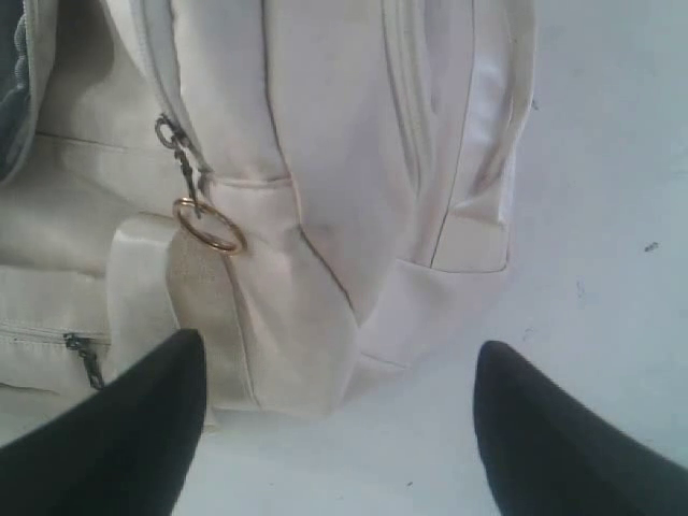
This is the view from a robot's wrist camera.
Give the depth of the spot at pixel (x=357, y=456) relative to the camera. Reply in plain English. The depth is 309 mm.
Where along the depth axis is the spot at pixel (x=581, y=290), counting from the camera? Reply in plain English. That's 296 mm.
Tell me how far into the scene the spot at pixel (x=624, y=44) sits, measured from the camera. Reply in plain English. Depth: 315 mm.
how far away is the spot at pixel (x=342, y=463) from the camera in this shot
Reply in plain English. Close to 311 mm.
